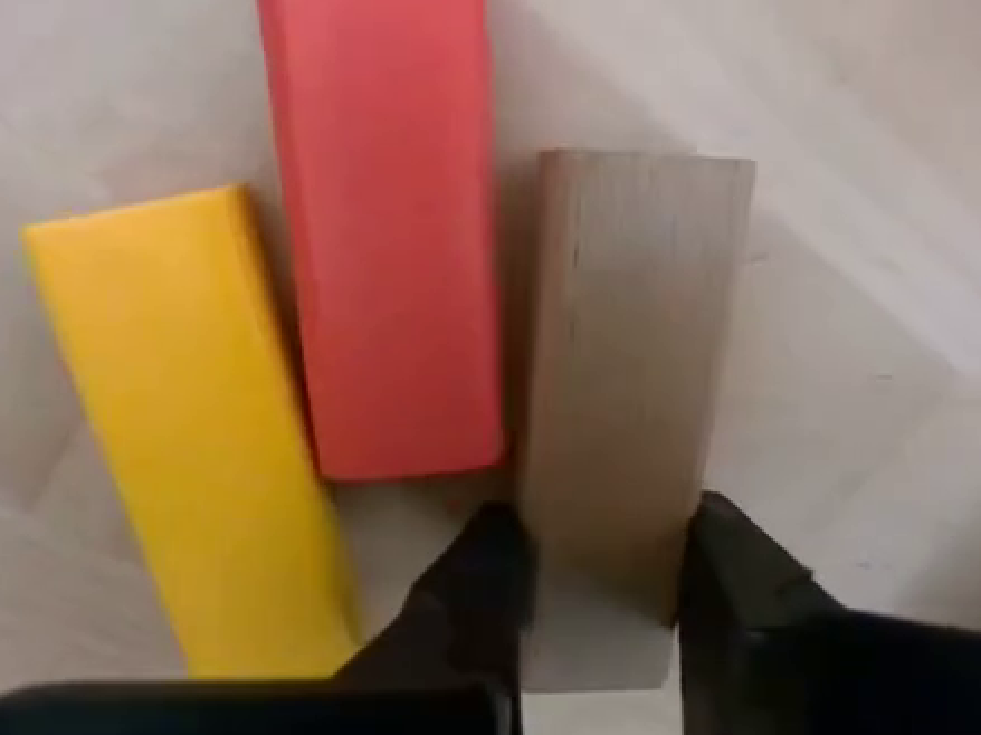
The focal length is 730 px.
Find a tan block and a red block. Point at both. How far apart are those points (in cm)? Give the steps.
Tan block: at (624, 403), depth ≈ 9.0 cm
Red block: at (383, 224), depth ≈ 8.0 cm
Offset in the image plane ≈ 3.5 cm
Depth offset = 9.0 - 8.0 = 1.0 cm
Total distance = sqrt(offset in the image plane^2 + depth offset^2) = sqrt(3.5^2 + 1.0^2) = 3.6 cm
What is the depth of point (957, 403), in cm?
11.3
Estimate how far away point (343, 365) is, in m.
0.08
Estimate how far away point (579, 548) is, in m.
0.10
